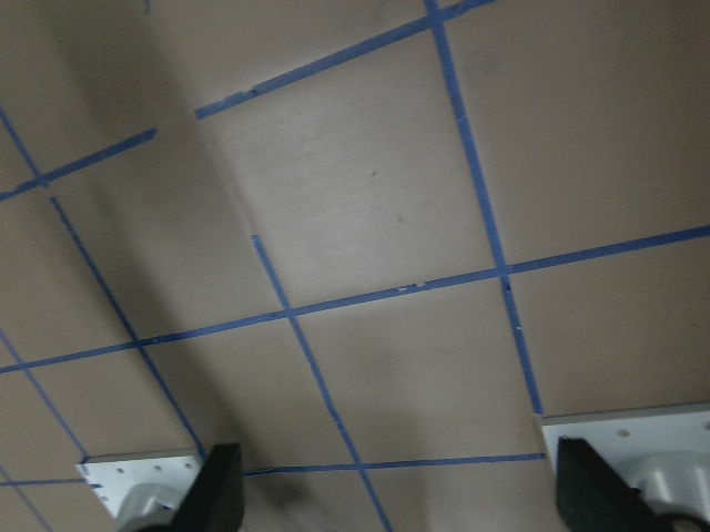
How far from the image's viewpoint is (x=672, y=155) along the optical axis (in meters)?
0.420

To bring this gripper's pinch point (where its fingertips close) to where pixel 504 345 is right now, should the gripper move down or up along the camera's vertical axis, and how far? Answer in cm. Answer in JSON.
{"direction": "down", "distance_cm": 2.6}

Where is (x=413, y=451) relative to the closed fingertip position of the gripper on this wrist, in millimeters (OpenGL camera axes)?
(59, -177, -492)

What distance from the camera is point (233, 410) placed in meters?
0.704

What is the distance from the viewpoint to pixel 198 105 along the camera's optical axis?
51.0 centimetres

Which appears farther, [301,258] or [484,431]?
[484,431]

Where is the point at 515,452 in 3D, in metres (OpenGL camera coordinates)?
(0.187, -0.221, -0.610)

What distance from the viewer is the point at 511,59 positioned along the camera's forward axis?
0.419 m

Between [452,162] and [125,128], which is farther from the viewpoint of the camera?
[125,128]

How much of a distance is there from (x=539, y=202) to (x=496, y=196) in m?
0.038

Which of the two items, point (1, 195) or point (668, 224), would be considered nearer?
point (668, 224)

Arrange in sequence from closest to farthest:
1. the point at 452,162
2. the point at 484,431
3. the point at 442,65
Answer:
the point at 442,65 < the point at 452,162 < the point at 484,431

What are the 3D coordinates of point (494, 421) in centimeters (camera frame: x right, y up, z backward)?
(15.8, -18.0, -59.6)

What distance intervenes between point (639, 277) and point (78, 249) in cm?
63.2

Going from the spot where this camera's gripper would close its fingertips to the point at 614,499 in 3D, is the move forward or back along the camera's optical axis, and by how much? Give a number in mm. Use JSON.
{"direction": "back", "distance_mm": 48}

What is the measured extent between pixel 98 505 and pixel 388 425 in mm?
608

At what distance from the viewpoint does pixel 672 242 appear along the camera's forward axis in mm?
452

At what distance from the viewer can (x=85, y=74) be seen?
527 millimetres

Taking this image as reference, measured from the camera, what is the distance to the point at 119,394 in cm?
75.3

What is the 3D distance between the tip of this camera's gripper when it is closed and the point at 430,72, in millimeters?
361

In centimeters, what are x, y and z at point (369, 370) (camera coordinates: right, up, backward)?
(1.5, -12.4, -60.9)

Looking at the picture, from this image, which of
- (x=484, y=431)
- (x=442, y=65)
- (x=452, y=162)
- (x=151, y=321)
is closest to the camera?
(x=442, y=65)

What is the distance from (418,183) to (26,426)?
792mm

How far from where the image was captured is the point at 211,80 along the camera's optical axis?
1.621 ft

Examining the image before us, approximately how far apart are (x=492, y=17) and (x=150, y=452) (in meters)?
0.754

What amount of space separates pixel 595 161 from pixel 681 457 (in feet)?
1.108

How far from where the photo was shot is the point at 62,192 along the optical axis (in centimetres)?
60.7
